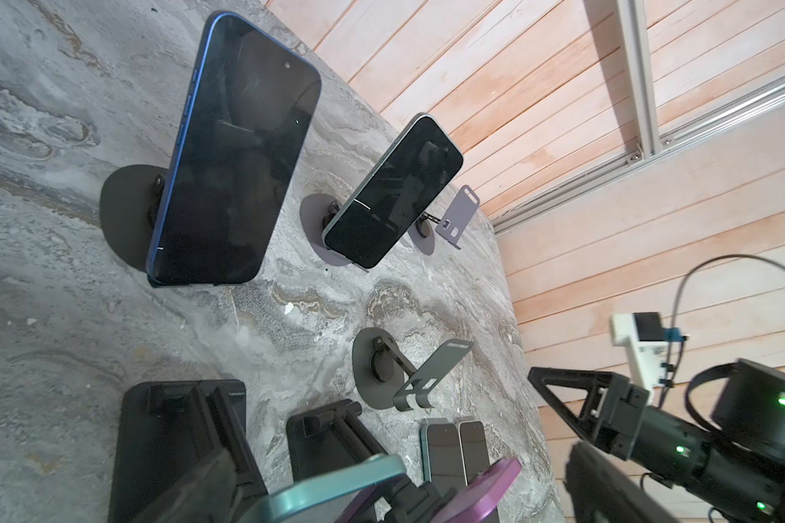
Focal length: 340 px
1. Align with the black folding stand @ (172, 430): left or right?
Left.
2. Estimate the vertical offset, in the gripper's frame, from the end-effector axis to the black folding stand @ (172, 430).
Down by 8.0 centimetres.
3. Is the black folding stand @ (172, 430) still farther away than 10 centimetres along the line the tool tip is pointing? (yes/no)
No.
